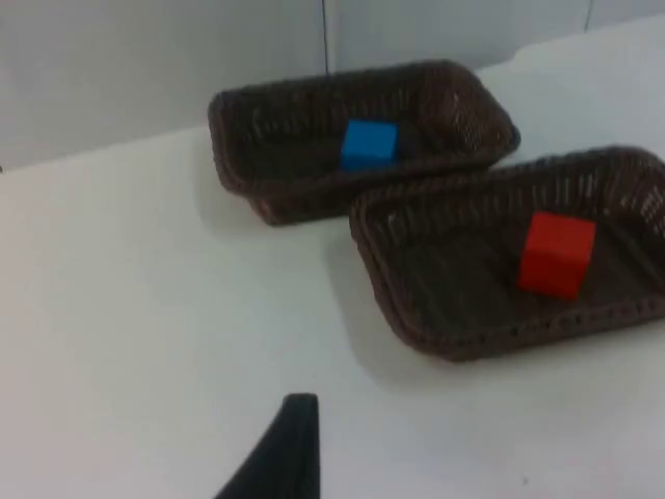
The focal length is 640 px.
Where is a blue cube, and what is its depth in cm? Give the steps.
Position in the image: (368, 148)
Opposite edges: (343, 144), (394, 149)
Apparent size = sqrt((394 - 343)**2 + (149 - 144)**2) = 51 px
Real size ~ 5.0 cm
Depth = focal length * real size / apparent size = 640 * 5.0 / 51 = 62.7 cm
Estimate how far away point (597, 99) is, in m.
0.790
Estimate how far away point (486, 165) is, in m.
0.602
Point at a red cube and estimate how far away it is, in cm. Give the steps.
Position in the image: (559, 241)
Opposite edges: (549, 295), (564, 216)
Apparent size = sqrt((564 - 549)**2 + (295 - 216)**2) = 80 px
Real size ~ 6.6 cm
Depth = focal length * real size / apparent size = 640 * 6.6 / 80 = 52.8 cm
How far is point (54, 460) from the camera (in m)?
0.454
